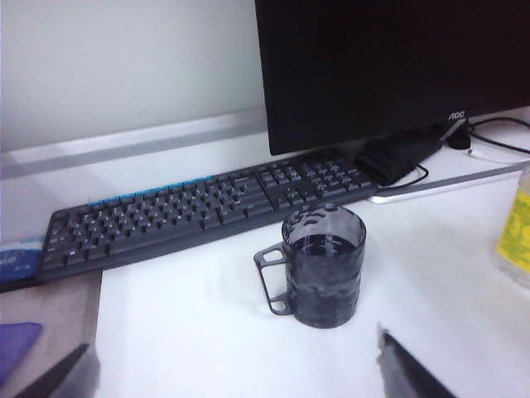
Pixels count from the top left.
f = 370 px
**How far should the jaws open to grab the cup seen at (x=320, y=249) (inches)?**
The cup seen at (x=320, y=249) is approximately 3.8 inches in width.

